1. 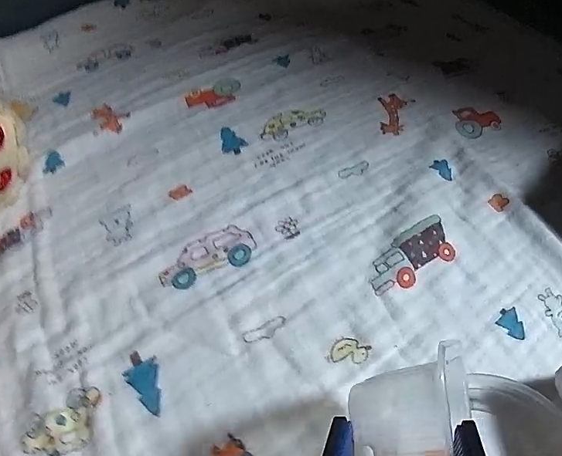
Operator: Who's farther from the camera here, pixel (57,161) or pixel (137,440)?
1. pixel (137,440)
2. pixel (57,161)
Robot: 2
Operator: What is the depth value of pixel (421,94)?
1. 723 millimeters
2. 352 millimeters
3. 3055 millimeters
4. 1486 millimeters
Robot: 2
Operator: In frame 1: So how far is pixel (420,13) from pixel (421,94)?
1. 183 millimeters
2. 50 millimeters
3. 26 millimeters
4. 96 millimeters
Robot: 1
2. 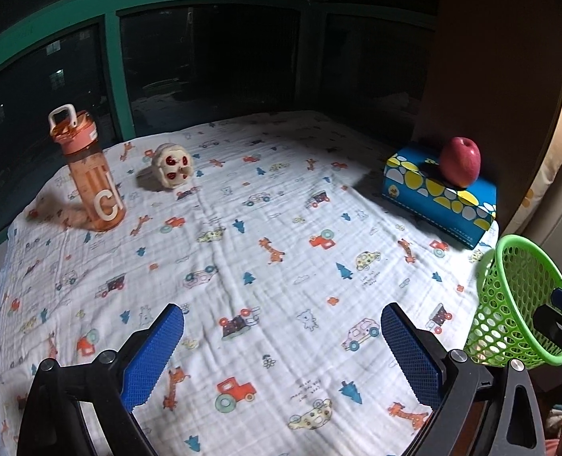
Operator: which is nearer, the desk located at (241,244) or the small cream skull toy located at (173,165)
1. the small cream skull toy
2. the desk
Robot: 2
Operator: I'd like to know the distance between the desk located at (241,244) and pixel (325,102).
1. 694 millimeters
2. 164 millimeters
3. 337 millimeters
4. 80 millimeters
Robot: 1
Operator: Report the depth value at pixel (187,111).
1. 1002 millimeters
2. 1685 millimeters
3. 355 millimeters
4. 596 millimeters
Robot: 4
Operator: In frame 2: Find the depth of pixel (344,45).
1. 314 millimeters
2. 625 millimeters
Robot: 2
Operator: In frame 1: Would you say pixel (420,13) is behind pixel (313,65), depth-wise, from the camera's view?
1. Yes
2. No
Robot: 1
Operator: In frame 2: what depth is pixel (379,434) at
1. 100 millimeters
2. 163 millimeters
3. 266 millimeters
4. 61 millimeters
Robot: 2
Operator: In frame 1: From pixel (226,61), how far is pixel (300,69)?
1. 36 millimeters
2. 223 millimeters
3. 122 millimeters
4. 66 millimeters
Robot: 4
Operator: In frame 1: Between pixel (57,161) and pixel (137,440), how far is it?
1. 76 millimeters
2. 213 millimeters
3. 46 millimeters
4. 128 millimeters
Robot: 2
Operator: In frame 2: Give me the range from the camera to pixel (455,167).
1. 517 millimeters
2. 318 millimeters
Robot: 2
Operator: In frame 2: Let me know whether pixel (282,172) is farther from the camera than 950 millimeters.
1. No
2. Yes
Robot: 1
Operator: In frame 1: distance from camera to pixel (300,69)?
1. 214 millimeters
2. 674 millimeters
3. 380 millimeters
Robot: 3
